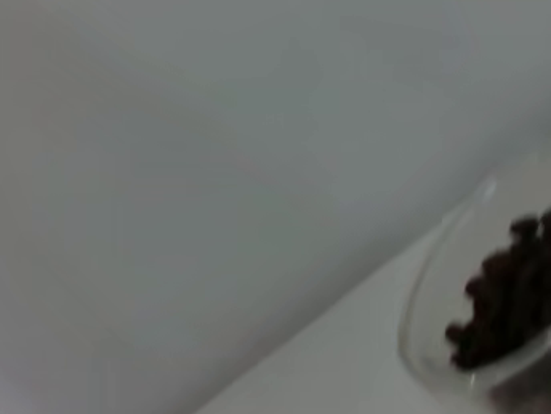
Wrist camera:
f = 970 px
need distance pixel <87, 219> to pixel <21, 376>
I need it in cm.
15.3 cm
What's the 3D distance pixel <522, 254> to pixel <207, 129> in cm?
24.5 cm
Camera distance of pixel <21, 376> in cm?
64.3 cm
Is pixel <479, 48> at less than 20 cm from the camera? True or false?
false
